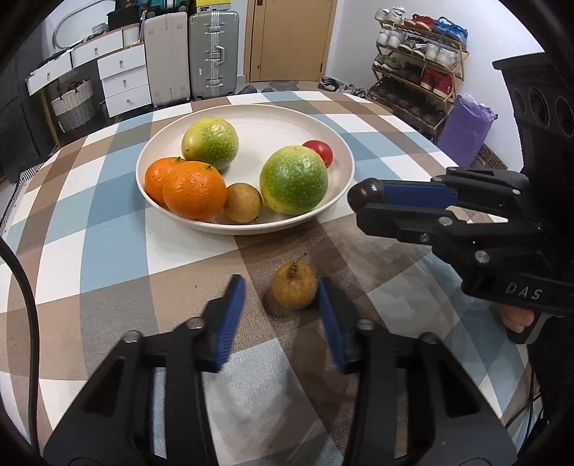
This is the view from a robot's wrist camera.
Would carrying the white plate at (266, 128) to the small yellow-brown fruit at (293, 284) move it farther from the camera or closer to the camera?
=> Closer.
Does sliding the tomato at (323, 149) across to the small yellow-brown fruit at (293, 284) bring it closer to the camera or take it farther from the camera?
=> Closer.
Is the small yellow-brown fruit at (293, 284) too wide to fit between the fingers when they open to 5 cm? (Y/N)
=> N.
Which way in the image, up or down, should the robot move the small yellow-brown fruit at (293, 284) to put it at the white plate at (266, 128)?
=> Up.
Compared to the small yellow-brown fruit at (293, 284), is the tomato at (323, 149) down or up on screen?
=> Up.
